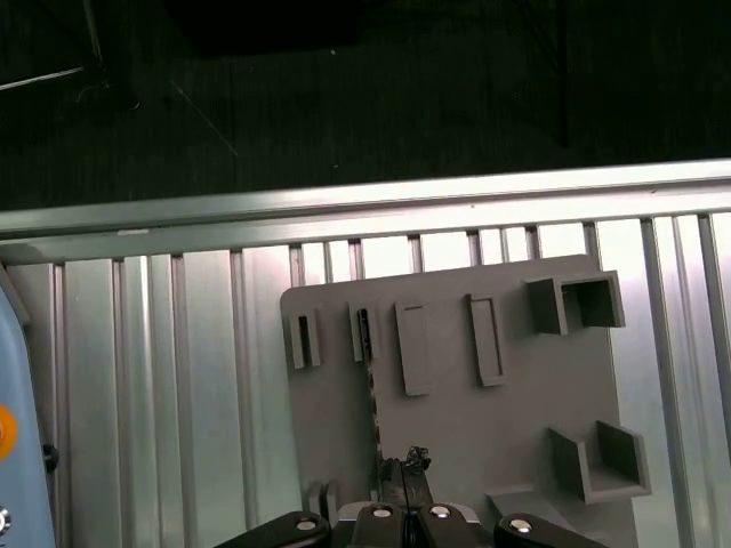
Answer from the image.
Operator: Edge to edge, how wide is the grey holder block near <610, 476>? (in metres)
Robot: It's about 0.053 metres across.
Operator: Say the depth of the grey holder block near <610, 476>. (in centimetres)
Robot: About 26.5 centimetres from the camera.
